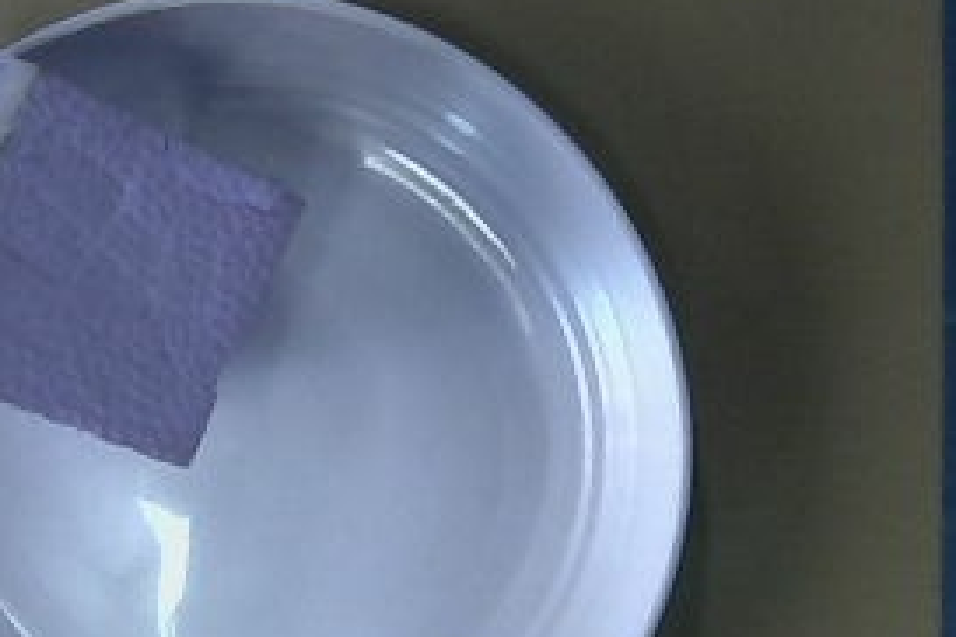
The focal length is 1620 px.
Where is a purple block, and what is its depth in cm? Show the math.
Position in the image: (117, 264)
Edges: (44, 415), (170, 142)
Apparent size = √((170 − 44)² + (415 − 142)²) = 301 px
Real size ≈ 6.2 cm
Distance = focal length × real size ÷ apparent size = 1620 × 6.2 ÷ 301 = 33.4 cm
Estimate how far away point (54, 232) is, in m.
0.327
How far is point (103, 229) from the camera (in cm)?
32.9
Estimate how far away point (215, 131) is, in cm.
36.1
